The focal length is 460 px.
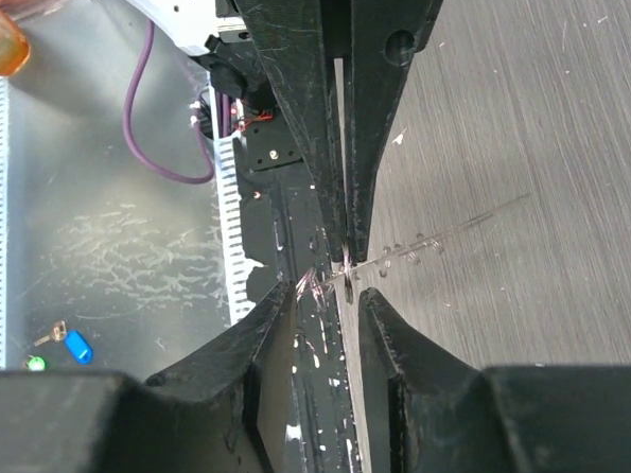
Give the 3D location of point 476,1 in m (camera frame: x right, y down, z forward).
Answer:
(0.185, -0.270, 0.517)

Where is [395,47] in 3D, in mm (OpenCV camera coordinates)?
(21, -49, 118)

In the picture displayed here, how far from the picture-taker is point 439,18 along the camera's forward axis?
1.727 ft

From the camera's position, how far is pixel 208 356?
0.286 feet

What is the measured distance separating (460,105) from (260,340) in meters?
0.472

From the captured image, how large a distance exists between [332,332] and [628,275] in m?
0.298

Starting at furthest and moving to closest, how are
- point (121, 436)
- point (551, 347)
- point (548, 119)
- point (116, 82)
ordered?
point (116, 82) → point (548, 119) → point (551, 347) → point (121, 436)

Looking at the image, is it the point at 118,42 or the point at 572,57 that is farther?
the point at 118,42

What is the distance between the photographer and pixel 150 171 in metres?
0.612

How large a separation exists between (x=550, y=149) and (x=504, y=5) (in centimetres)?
17.7

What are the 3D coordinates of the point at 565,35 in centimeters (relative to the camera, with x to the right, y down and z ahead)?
(27.0, -21.7, 48.0)

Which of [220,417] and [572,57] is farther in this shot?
[572,57]

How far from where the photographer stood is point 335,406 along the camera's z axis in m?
0.483

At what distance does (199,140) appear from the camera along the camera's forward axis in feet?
1.955

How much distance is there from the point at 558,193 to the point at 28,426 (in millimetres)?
502

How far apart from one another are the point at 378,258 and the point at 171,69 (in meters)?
0.389

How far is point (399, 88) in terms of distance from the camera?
0.125 meters

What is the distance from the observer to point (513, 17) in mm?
500

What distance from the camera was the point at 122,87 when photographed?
0.653m

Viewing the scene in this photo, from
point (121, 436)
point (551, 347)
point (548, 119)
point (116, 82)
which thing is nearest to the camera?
point (121, 436)

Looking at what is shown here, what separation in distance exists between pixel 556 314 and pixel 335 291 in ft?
0.736

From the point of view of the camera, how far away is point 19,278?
2.112ft

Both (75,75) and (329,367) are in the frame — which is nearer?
(329,367)
